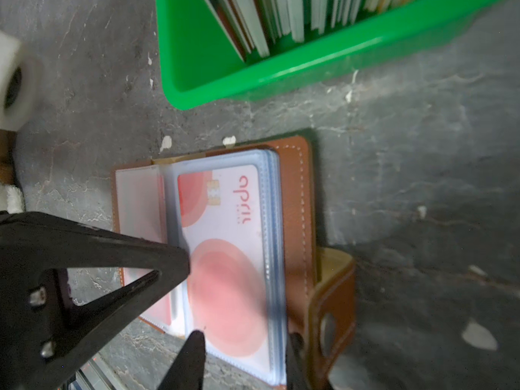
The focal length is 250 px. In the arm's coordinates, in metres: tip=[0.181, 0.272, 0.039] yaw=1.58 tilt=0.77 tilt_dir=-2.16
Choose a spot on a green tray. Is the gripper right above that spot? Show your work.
Green tray: pixel (252, 77)
Spot straight below the gripper: (267, 324)
Gap right in the image ≈ 0.016 m, after correcting for the viewing angle (in raw pixels, the point is left of the landing spot)
Gap up in the image ≈ 0.083 m
Image right, in the arm's axes = (cos(yaw), sin(yaw)) = (cos(1.58), sin(1.58)) = (-0.009, 1.000)
Image up, in the arm's axes = (-sin(yaw), cos(yaw)) = (-1.000, -0.009)
Move = gap right · image right + gap up · image up = 0.016 · (-0.009, 1.000) + 0.083 · (-1.000, -0.009) = (-0.083, 0.015) m
Goal = tip + move = (0.181, 0.272) + (-0.083, 0.015) = (0.098, 0.287) m
Distance to move = √((-0.083)² + 0.015²) = 0.084 m
Lined up (within 0.02 m)? 0.084 ≥ 0.02, so no
